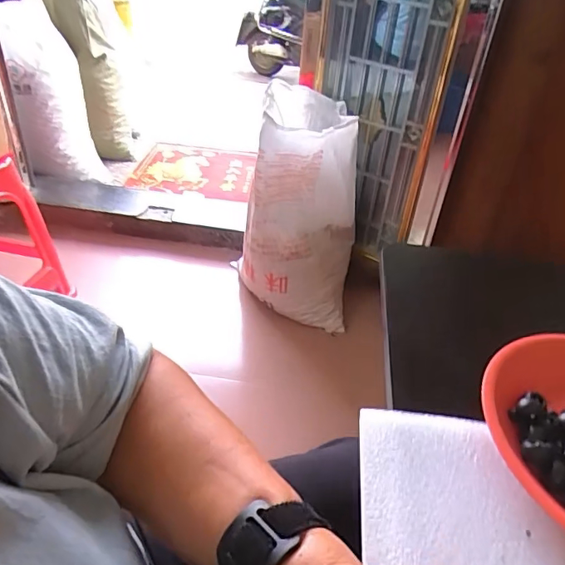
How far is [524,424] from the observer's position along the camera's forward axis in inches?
13.18

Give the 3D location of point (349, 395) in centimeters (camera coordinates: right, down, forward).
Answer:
(21.2, 35.5, 152.2)

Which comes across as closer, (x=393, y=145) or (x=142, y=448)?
(x=142, y=448)

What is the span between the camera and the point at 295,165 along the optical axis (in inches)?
45.75

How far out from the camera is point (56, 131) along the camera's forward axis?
1787mm

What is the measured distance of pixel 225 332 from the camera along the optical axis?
1.91 m

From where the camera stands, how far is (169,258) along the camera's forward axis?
5.939 feet

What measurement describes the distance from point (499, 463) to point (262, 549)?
18.1 centimetres

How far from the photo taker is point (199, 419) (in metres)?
0.31

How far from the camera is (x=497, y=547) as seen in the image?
0.925 ft

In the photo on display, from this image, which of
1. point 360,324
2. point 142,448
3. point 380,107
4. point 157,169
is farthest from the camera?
point 157,169

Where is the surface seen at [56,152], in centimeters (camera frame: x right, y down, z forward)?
(-85.4, -49.7, 186.7)

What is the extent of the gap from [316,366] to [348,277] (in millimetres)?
321

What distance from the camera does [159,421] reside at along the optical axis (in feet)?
1.02

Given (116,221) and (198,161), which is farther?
(198,161)

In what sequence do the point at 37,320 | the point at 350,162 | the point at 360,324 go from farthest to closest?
1. the point at 360,324
2. the point at 350,162
3. the point at 37,320

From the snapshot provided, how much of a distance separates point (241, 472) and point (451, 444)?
0.15 metres

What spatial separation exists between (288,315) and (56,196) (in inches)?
38.36

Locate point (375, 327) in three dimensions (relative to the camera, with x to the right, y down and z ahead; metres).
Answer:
(0.282, 0.135, 1.450)

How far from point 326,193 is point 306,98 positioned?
11.60 inches

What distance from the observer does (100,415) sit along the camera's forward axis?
0.932 feet

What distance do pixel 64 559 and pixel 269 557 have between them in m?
0.09

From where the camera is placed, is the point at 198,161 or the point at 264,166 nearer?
the point at 264,166
